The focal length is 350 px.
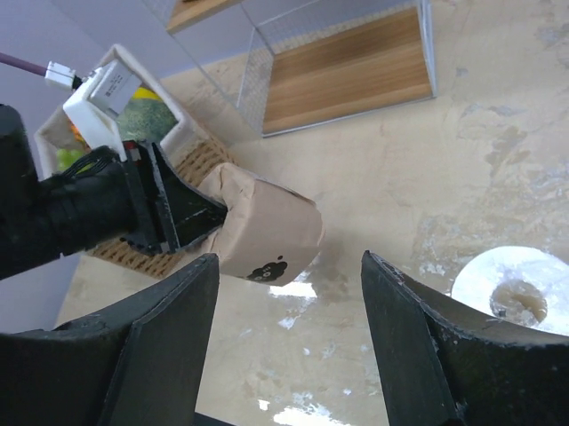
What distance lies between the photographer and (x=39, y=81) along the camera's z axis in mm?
731

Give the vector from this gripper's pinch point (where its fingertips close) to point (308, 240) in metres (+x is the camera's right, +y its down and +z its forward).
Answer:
(0.018, 0.005, 0.214)

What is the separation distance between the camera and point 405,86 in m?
0.523

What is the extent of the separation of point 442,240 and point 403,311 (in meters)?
0.368

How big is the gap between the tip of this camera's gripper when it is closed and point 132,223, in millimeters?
187

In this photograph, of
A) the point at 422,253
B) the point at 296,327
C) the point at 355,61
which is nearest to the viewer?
the point at 422,253

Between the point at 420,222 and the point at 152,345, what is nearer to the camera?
the point at 152,345

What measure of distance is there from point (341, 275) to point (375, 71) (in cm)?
33.4

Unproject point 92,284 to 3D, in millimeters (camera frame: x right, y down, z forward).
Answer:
(-411, 136, 715)

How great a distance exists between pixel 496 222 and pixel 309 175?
27.0 cm

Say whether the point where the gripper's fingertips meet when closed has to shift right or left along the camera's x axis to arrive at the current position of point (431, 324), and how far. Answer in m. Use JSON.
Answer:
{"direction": "right", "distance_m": 0.032}

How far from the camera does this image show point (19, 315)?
69.4 centimetres

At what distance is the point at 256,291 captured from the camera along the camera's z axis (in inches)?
20.63

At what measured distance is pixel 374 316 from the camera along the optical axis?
12.5cm

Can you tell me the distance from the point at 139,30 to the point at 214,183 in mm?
644

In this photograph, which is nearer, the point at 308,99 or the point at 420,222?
the point at 420,222

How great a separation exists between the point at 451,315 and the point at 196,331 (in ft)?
0.257

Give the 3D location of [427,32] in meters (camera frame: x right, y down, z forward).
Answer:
(0.184, -0.252, 0.469)

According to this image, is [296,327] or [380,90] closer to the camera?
[296,327]

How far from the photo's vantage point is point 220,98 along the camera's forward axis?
74.8 cm

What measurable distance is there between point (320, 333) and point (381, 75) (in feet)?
1.321

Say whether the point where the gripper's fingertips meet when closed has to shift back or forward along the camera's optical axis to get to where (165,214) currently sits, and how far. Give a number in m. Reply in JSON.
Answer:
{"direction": "forward", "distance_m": 0.140}

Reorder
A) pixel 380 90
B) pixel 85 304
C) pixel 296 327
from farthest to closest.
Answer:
1. pixel 85 304
2. pixel 380 90
3. pixel 296 327

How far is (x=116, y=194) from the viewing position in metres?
0.271

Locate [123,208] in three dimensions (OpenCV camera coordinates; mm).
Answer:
(-133, -8, 275)

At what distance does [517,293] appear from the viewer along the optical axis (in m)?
0.283

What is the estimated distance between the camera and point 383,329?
0.374 feet
